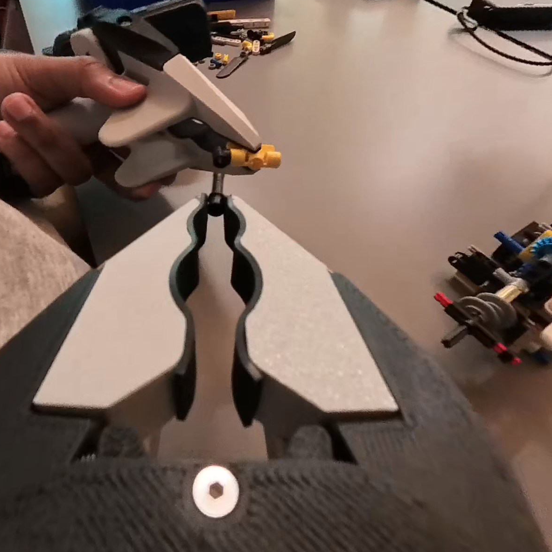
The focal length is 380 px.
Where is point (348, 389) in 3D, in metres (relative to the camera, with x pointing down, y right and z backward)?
(0.019, 0.011, -0.073)

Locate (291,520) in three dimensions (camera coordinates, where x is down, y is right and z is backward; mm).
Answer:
(30, 1, -52)

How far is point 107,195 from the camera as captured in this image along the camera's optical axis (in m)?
0.26

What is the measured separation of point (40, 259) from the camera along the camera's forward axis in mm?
153

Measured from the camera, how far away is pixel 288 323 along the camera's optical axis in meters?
0.08

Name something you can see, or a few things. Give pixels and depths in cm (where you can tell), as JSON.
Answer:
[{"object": "small yellow connector", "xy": [255, 158], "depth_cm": 16.8}, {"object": "lego model", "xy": [536, 273], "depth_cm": 21.5}, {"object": "thin black pin", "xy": [216, 193]}, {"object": "grey table", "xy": [376, 123], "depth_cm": 36.1}]

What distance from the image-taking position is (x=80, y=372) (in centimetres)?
6.7

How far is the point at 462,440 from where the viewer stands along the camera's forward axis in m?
0.07

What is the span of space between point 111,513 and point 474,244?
0.29 metres

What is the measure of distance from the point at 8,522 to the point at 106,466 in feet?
0.04

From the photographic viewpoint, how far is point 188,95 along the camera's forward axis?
16.7 centimetres

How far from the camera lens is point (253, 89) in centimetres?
36.7

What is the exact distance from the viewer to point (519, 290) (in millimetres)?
216
